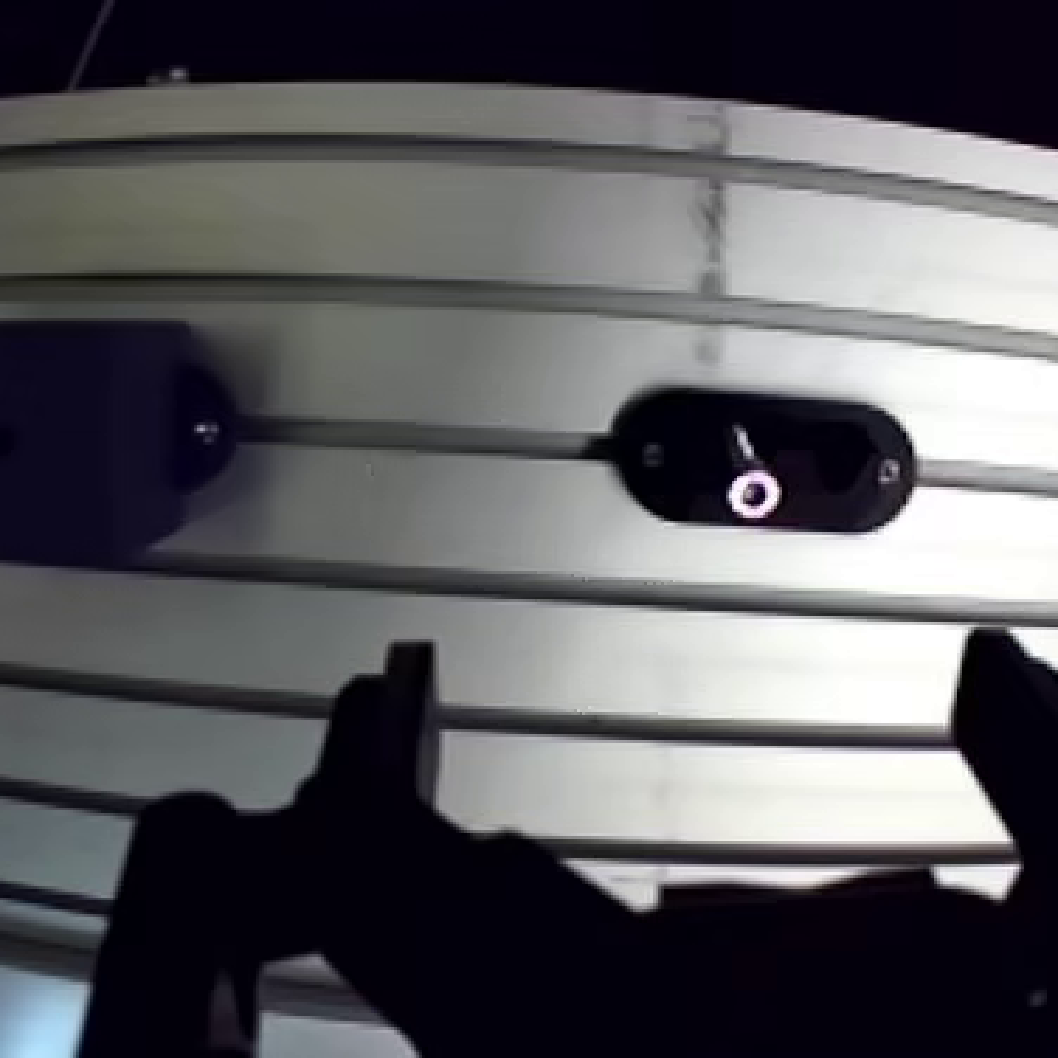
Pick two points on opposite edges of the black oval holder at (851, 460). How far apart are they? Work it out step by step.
True span ≈ 11.4 cm
Edge pixels: (592, 448), (917, 473)
Span in pixels = √((917 − 592)² + (473 − 448)²) = 326 px
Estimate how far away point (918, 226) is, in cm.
34.9
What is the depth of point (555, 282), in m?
0.358
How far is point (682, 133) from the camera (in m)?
0.347
